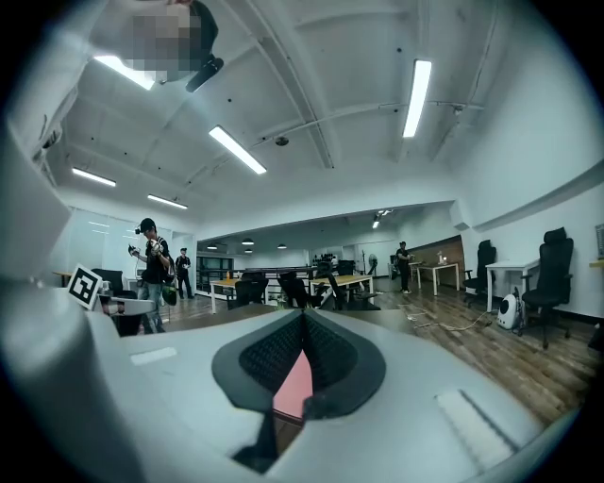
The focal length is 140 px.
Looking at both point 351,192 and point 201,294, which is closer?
point 351,192

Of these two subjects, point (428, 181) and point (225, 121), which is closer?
point (225, 121)

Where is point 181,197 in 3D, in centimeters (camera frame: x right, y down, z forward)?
(-432.1, -142.6, 394.1)

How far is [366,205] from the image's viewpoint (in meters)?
2.771

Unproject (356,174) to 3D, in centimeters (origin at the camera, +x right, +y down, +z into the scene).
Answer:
(114.7, -141.7, 291.3)

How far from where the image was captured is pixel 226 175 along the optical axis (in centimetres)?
342.7

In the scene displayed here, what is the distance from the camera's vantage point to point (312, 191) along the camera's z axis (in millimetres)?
3221

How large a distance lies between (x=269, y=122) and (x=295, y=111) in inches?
19.70

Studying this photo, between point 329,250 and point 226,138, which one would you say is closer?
point 226,138

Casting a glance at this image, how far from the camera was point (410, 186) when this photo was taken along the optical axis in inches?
96.76

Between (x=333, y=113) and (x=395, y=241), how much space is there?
4.212 m

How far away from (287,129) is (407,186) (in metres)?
2.635

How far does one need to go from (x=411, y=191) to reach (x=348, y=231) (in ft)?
8.511

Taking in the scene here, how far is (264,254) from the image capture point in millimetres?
5270

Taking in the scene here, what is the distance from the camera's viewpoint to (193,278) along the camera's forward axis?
4.258 metres

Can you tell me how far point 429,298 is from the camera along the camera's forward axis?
2465 millimetres

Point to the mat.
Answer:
(294, 385)

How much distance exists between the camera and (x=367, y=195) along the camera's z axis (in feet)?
9.130
